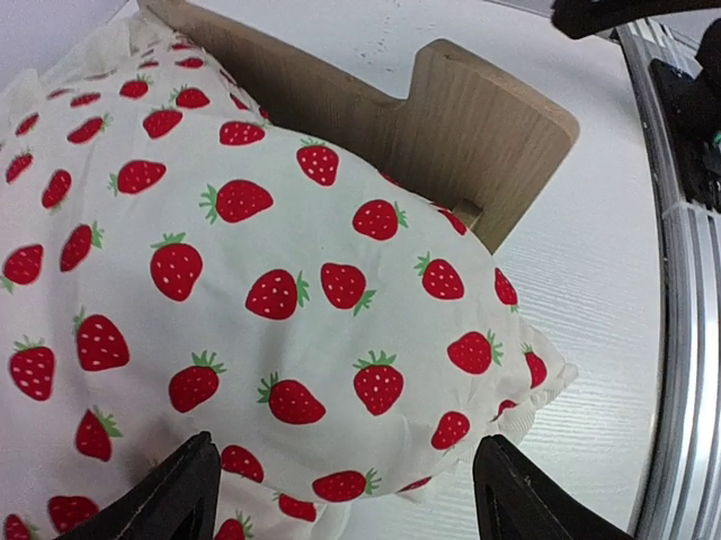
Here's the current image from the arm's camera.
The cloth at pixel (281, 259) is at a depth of 117 millimetres.
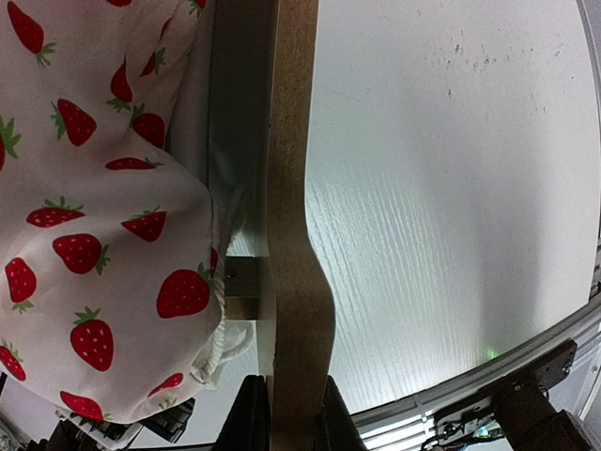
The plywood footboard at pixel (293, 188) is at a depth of 90 millimetres.
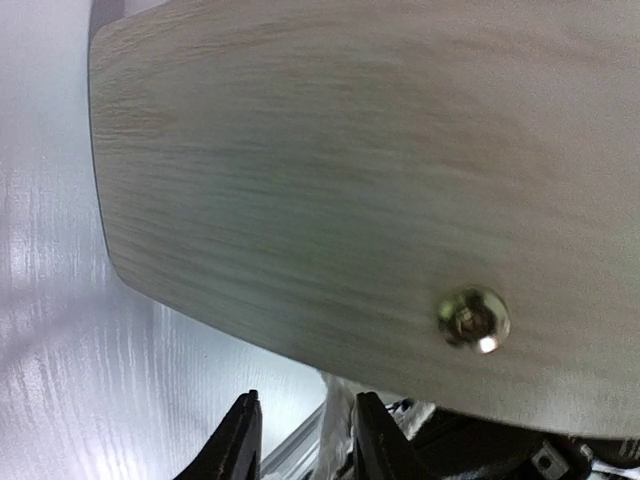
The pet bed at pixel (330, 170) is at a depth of 53 millimetres.
